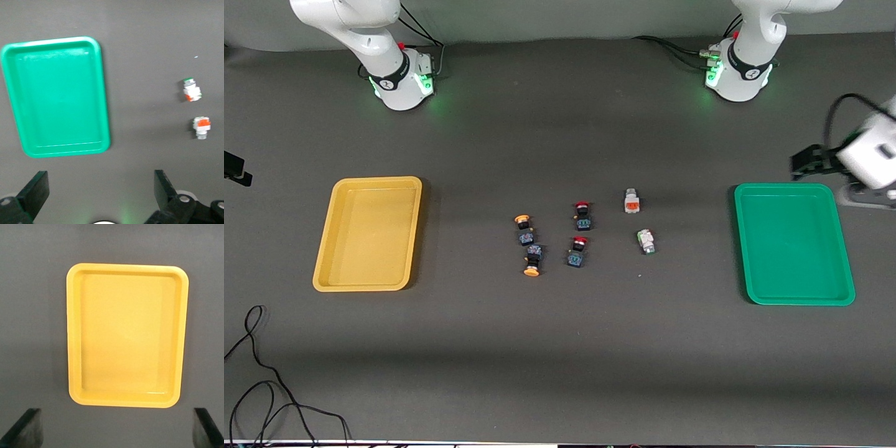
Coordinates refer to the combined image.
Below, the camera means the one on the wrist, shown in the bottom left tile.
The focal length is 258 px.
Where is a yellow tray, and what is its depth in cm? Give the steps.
Position in the image: (127, 336)
Edge pixels: (122, 406), (128, 264)
Span in pixels = √((128 − 122)² + (406 − 264)²) = 142 px
Physical span ≈ 33.3 cm
Distance from the camera = focal length × physical span / span in pixels = 258 × 33.3 / 142 = 60.5 cm
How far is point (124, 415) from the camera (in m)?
0.66
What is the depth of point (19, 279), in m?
0.59
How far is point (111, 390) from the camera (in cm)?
64.2
